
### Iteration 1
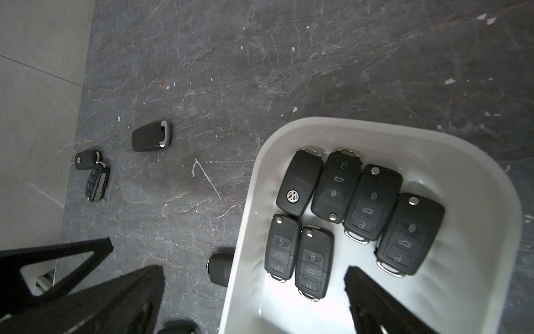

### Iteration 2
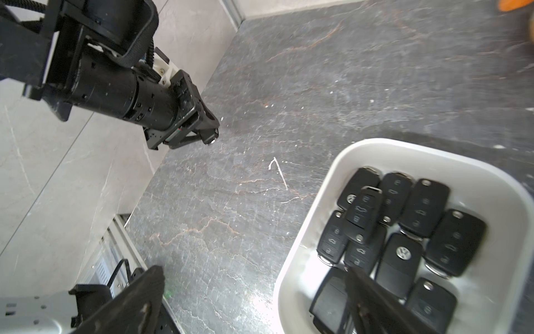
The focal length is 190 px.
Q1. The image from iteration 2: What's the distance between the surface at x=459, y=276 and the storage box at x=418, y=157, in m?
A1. 0.12

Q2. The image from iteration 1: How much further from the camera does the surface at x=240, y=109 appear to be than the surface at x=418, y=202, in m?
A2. 0.09

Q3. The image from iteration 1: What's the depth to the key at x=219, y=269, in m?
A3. 0.23

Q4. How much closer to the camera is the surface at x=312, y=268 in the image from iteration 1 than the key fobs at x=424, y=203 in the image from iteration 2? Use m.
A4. 0.03

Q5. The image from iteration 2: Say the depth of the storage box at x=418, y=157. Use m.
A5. 0.21

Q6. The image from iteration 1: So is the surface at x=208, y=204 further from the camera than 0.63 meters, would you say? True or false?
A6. False.

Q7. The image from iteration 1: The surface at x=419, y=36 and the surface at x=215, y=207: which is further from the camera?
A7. surface at x=215, y=207

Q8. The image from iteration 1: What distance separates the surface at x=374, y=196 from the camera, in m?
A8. 0.17

